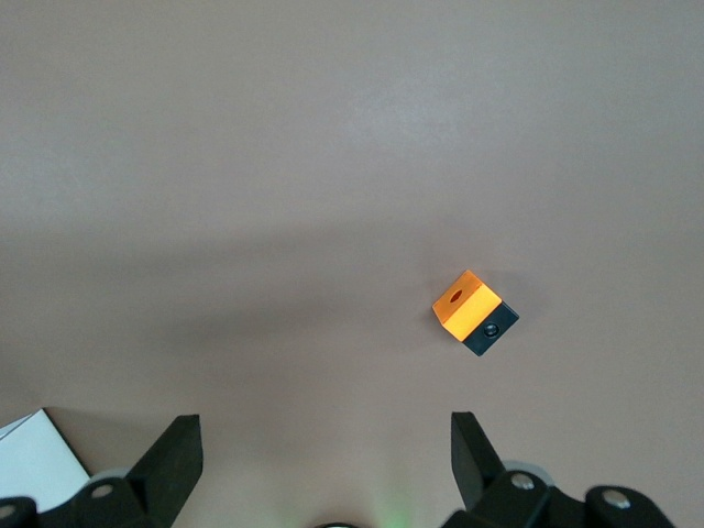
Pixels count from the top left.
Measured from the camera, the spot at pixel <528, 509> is 3.7in away.
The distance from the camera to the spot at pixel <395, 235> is 22.2in.
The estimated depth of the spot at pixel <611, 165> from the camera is 21.3in.
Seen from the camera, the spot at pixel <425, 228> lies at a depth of 22.1in.
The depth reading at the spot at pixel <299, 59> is 20.2in.
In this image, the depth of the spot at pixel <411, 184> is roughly 21.6in.
